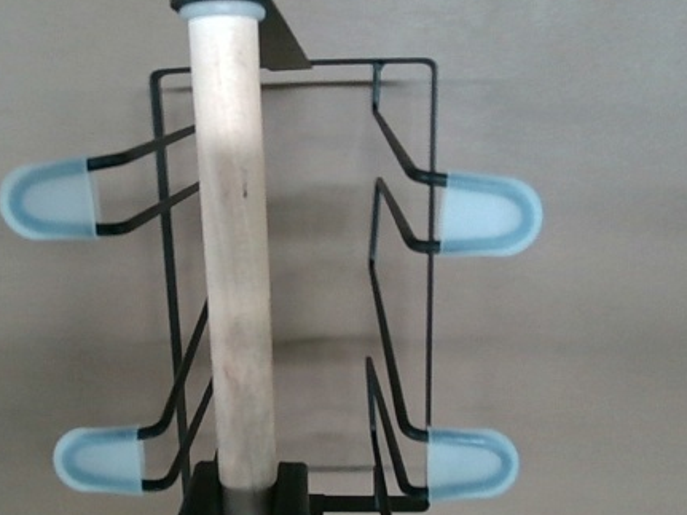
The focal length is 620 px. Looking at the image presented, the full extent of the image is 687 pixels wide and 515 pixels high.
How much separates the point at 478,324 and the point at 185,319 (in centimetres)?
17.1

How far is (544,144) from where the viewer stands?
342mm

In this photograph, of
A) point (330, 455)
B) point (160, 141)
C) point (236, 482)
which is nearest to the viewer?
point (236, 482)

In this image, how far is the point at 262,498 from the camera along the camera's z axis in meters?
0.141

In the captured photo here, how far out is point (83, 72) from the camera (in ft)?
1.069

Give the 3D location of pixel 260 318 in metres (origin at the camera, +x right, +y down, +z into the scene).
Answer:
(-0.018, 0.013, 0.134)

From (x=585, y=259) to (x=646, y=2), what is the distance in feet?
0.443

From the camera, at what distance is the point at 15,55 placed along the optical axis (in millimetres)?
322

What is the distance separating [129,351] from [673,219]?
1.046ft

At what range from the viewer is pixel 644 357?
14.62 inches

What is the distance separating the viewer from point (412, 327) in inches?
14.31

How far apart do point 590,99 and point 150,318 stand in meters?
0.273

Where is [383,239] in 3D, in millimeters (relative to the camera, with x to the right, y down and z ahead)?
(22, -10, 351)

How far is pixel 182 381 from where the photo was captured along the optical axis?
1.069ft

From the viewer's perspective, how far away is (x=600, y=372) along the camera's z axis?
37.2 centimetres

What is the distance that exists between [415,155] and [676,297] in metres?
0.169

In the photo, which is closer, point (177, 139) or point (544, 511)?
point (177, 139)

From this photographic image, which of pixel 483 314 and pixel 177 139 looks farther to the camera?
pixel 483 314

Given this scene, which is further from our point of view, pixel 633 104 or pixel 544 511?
pixel 544 511

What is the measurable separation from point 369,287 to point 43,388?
0.691 ft

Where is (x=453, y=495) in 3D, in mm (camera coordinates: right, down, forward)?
(28, 62, 162)

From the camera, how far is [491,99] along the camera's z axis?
335mm

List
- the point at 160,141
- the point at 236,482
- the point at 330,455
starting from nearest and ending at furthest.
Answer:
1. the point at 236,482
2. the point at 160,141
3. the point at 330,455
